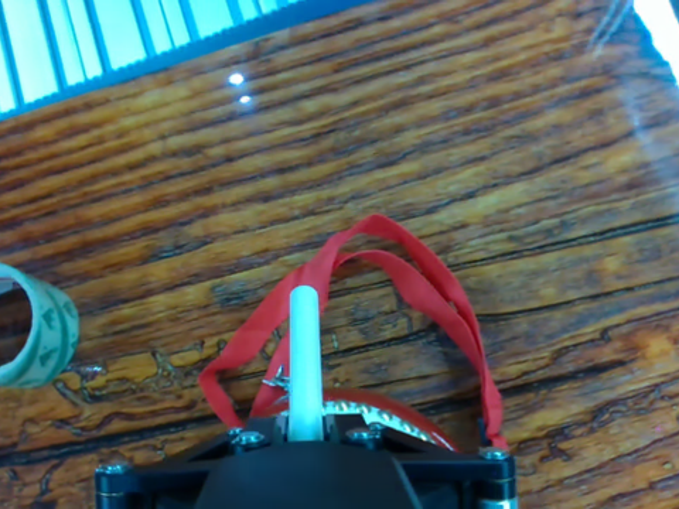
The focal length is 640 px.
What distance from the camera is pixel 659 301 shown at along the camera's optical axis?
47.7 centimetres

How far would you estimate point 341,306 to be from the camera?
1.598 ft

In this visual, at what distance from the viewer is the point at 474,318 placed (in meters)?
0.46

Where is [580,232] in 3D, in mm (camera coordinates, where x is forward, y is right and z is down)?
(492, 181, -16)

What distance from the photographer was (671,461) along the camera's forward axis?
0.45 m

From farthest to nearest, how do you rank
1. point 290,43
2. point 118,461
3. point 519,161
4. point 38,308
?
1. point 290,43
2. point 519,161
3. point 118,461
4. point 38,308

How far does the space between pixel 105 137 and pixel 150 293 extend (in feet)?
0.46

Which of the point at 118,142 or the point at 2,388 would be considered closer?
the point at 2,388

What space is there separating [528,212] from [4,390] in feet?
1.40

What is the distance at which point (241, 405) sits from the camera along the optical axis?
0.47 meters

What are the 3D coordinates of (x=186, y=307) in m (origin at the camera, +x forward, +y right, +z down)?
(0.493, -0.120, 0.041)

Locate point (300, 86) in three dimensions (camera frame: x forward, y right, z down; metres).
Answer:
(0.532, -0.032, -0.139)

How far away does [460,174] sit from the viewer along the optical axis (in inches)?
19.97

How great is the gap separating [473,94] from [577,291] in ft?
0.58

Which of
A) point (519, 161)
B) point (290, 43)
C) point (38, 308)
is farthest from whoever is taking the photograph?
point (290, 43)

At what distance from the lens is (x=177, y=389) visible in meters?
0.48

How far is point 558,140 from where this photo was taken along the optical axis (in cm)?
51.0

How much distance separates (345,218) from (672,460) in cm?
28.7

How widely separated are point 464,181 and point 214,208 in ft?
0.66

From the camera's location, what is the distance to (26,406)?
480 millimetres

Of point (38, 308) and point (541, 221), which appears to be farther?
point (541, 221)

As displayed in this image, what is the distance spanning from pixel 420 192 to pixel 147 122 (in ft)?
0.77

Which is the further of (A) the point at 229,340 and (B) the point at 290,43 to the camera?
(B) the point at 290,43
